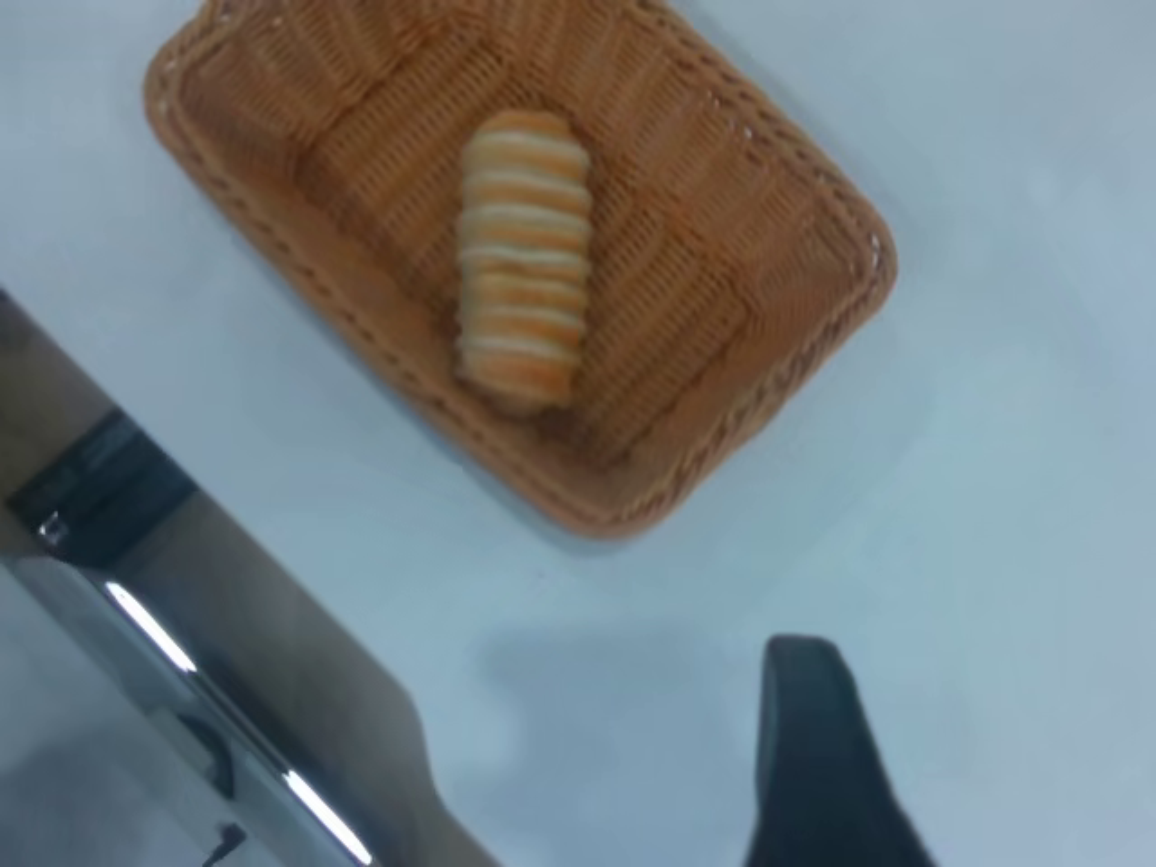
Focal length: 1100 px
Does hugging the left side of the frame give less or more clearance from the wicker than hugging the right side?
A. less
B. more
A
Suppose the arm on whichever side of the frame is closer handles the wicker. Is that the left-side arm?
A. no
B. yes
B
